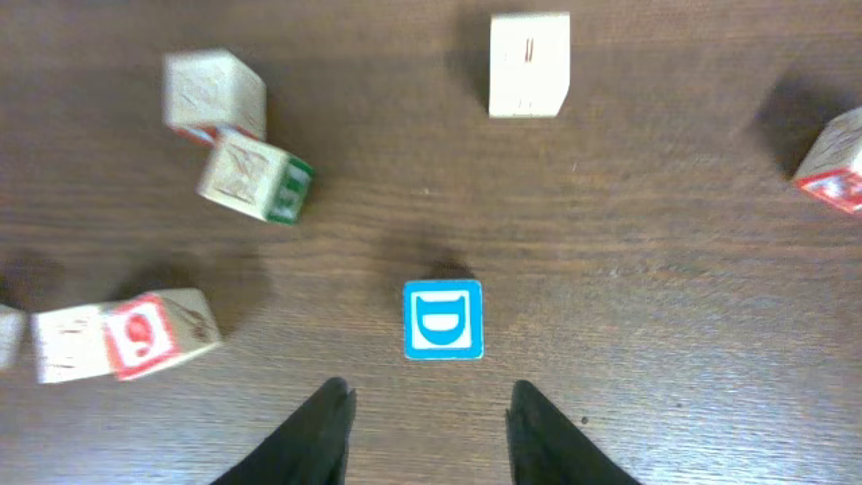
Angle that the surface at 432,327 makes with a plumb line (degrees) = 87
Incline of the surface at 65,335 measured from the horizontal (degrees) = 0
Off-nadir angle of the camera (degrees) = 7
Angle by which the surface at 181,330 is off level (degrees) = 88
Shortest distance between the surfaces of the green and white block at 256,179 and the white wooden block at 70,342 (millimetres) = 63
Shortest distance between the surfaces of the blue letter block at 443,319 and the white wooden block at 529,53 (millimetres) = 75
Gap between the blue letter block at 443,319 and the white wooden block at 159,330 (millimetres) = 94
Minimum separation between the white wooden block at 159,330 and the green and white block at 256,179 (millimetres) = 44
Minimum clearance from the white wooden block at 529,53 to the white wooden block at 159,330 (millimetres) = 158
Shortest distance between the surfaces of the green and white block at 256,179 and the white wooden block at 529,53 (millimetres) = 84
